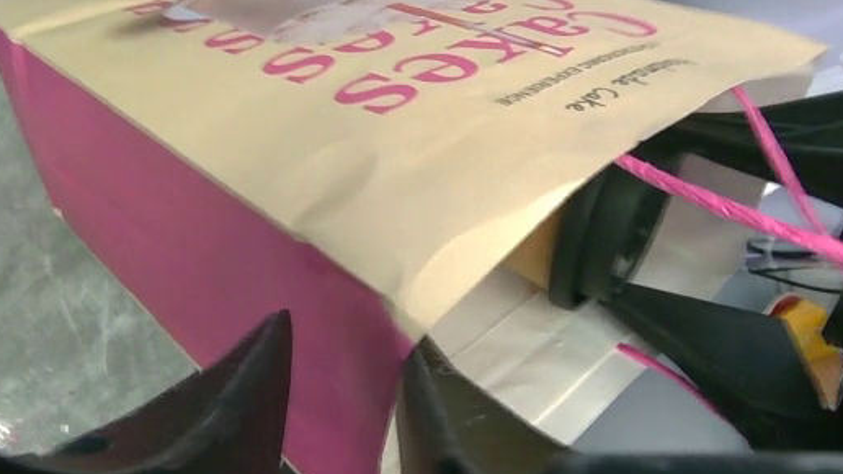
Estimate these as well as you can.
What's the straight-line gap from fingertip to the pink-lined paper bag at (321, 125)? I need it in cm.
Roughly 5.1 cm.
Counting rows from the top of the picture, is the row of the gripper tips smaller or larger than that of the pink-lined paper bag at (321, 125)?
Larger.
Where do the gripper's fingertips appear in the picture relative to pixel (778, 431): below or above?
Above.
